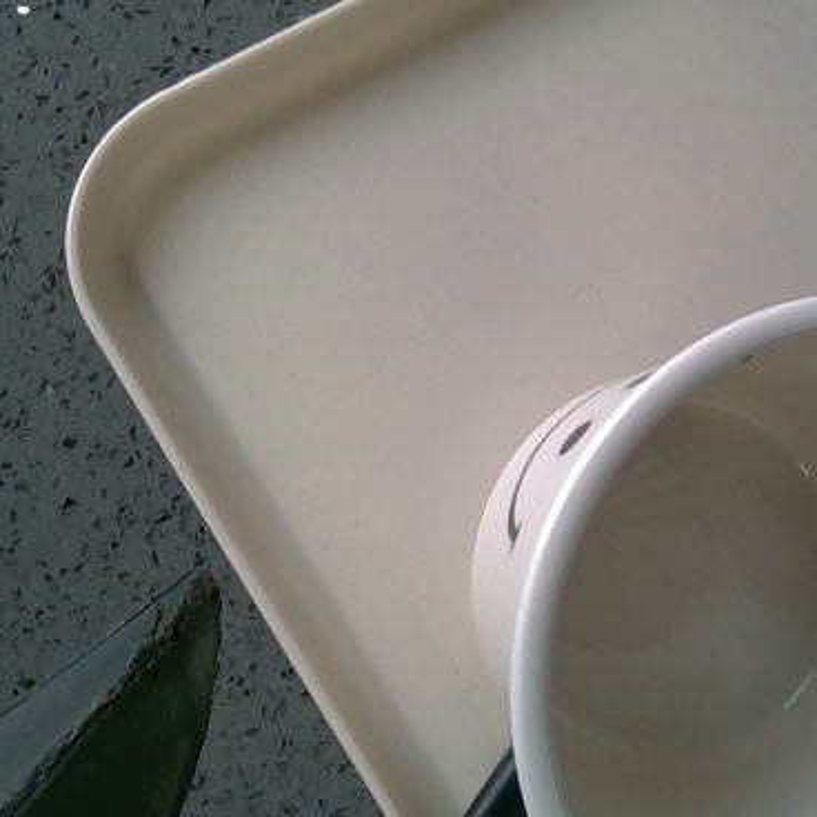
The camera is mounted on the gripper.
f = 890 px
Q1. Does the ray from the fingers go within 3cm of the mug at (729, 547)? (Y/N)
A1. N.

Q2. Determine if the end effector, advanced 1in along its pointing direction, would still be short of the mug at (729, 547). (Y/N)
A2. Y.

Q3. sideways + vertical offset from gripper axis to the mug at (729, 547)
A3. Right: 4.0cm; down: 6.0cm.

